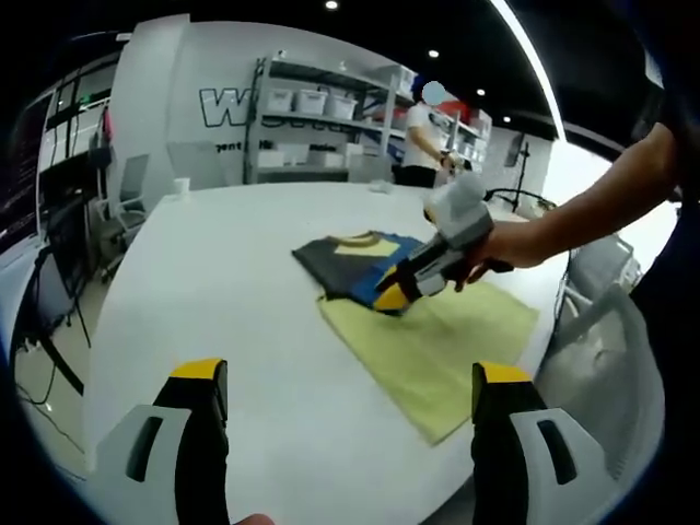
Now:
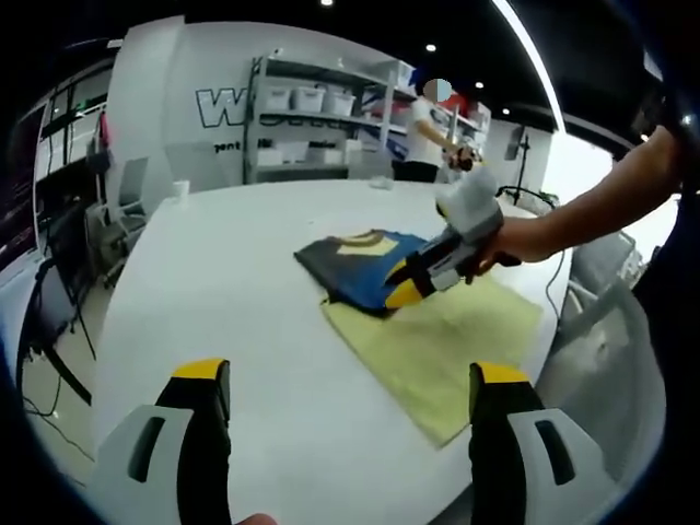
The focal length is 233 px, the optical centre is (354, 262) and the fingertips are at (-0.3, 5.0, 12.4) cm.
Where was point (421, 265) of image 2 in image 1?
[409, 270]
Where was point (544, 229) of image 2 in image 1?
[535, 232]
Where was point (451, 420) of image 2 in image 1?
[445, 418]
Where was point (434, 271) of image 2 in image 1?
[421, 276]
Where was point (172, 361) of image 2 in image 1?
[168, 359]
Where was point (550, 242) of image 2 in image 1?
[543, 246]
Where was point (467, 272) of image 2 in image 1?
[458, 278]
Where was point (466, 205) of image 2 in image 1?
[453, 209]
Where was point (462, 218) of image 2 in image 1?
[448, 222]
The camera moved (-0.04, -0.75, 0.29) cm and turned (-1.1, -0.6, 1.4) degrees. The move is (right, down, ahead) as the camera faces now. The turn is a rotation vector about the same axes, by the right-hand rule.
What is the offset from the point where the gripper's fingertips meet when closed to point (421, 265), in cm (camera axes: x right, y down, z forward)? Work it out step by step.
In image 1: (409, 270)
Lens distortion: small
Corrected for the turn = (409, 270) rotated by (1.1, 0.6, -1.4) degrees = (412, 264)
Shift in x = 412 - 421 = -9 px, too small to triangulate
Depth by eye ≈ 30.8 cm
Right of the camera ≈ 9.2 cm
Down from the camera ≈ 0.4 cm
Offset = (right, down, depth) - fingertips = (9.2, 0.4, 30.8) - (-0.3, 5.0, 12.4) = (9.5, -4.6, 18.4) cm
Is that point where the fingertips would close? no
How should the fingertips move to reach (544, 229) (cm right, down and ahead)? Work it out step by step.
In image 1: (535, 232)
Lens distortion: too large to triangulate
Depth by eye ≈ 20.7 cm
Right of the camera ≈ 22.6 cm
Down from the camera ≈ -3.9 cm
Offset = (right, down, depth) - fingertips = (22.6, -3.9, 20.7) - (-0.3, 5.0, 12.4) = (22.9, -8.9, 8.3) cm
Is that point where the fingertips would close? no
